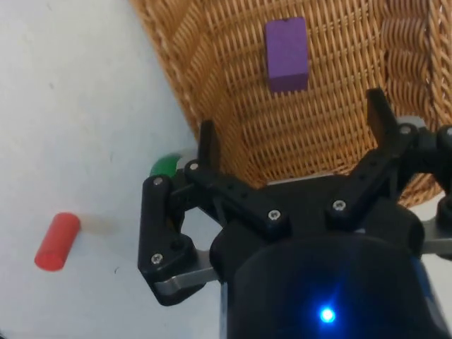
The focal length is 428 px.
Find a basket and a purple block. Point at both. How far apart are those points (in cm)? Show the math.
Basket: at (212, 78), depth: about 34.1 cm
Purple block: at (287, 56), depth: about 32.0 cm
Difference across the image: about 5.7 cm
Depth difference = 34.1 - 32.0 = 2.1 cm
Total distance = sqrt(difference across the image^2 + depth difference^2) = sqrt(5.7^2 + 2.1^2) = 6.1 cm
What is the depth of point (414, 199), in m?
0.379
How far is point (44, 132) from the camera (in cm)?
40.8
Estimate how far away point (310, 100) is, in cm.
36.6
